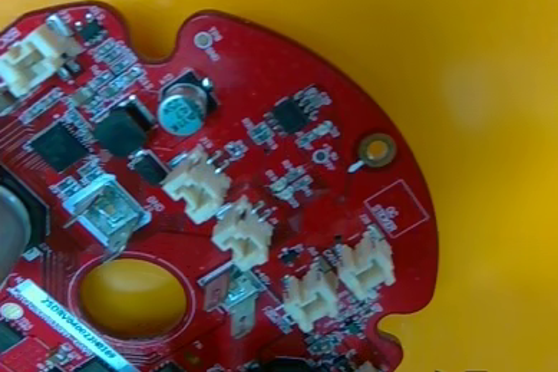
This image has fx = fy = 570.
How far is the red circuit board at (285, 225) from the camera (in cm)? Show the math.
True size ≈ 6.8 cm
Edge pixels: (50, 225), (435, 225)
Size in the image = 435 - 50 = 385 px
Distance from the camera = focal length * true size / size in the image = 570 * 6.8 / 385 = 10.1 cm
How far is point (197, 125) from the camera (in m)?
0.09
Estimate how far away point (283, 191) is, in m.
0.10
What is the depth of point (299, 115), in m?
0.10
